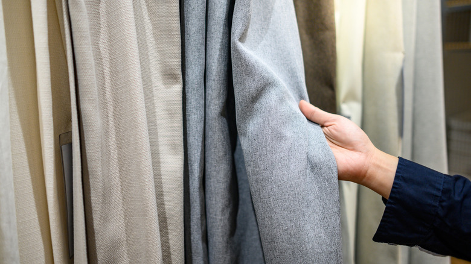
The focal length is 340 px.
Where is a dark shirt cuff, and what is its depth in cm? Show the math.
Position in the image: (410, 205)
Opposite edges: (397, 243), (424, 167)
Size in pixels = sqrt((424 - 397)^2 + (243 - 167)^2) = 81 px
Real size ≈ 11.0 cm
Depth = focal length * real size / size in pixels = 340 * 11.0 / 81 = 46.2 cm
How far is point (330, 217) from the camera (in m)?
0.38
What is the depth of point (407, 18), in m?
0.52
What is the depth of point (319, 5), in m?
0.49
